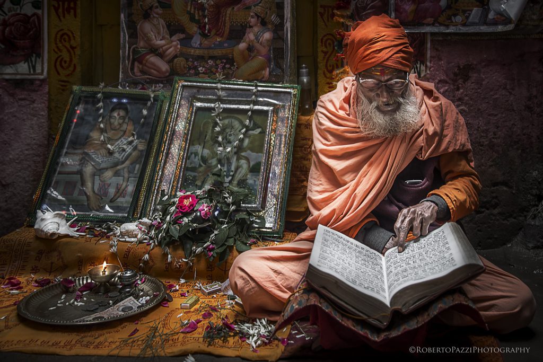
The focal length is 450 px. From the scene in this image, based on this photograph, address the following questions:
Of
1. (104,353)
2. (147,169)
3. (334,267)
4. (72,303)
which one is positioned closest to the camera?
(334,267)

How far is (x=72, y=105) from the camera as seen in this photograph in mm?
3994

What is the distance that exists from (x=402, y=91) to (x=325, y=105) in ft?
1.65

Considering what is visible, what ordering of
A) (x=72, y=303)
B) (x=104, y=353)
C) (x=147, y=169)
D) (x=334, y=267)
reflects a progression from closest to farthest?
(x=334, y=267), (x=104, y=353), (x=72, y=303), (x=147, y=169)

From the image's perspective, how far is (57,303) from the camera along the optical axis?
9.46 ft

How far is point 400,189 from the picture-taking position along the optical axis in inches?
102

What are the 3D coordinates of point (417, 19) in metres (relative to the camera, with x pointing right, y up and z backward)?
(1.20, 1.33, -3.75)

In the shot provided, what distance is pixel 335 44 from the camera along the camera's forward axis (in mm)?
4078

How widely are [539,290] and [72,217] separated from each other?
3.50m

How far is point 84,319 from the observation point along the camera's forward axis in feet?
8.68

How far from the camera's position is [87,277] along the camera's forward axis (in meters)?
3.17

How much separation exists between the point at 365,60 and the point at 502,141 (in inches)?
80.9

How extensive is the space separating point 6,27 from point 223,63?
77.6 inches

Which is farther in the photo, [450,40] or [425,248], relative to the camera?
[450,40]

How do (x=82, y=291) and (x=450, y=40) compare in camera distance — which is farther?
(x=450, y=40)

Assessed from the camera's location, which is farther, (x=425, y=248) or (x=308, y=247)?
(x=308, y=247)

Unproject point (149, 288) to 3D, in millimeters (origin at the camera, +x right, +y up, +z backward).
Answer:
(-832, -732, -3088)

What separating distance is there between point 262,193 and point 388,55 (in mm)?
1557

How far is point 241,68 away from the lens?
167 inches

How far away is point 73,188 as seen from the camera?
146 inches

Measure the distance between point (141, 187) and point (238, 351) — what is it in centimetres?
181

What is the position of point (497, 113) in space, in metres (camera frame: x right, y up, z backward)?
(1.92, 0.57, -3.86)

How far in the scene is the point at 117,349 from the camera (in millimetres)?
2445
